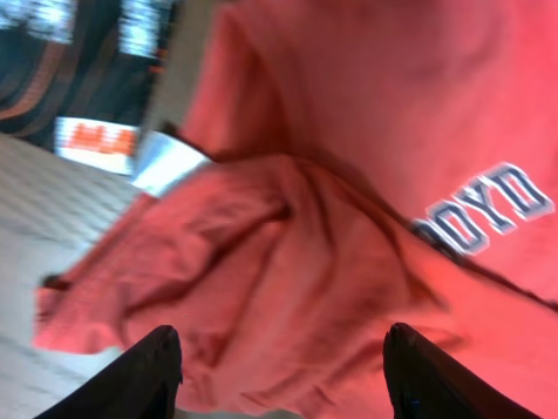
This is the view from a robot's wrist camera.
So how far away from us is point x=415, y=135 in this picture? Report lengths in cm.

21.6 cm

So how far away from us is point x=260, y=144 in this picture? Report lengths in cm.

20.3 cm

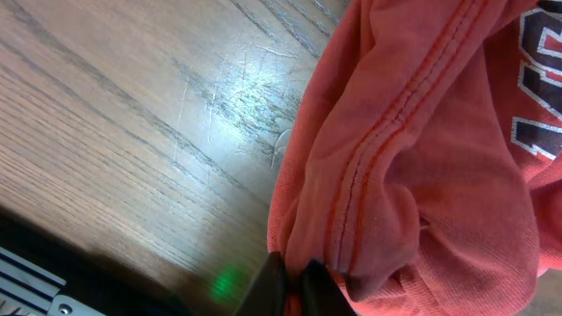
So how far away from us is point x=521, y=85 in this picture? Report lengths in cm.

12.7 cm

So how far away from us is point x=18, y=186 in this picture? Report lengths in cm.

21.0 cm

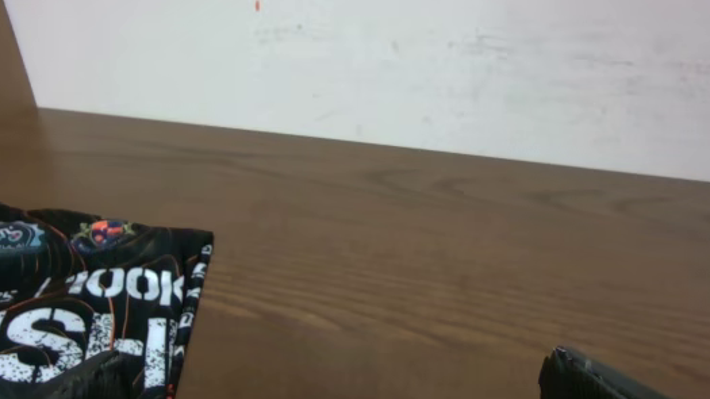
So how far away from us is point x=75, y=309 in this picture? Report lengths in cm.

26.6 cm

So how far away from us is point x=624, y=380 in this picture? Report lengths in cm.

7.5 cm

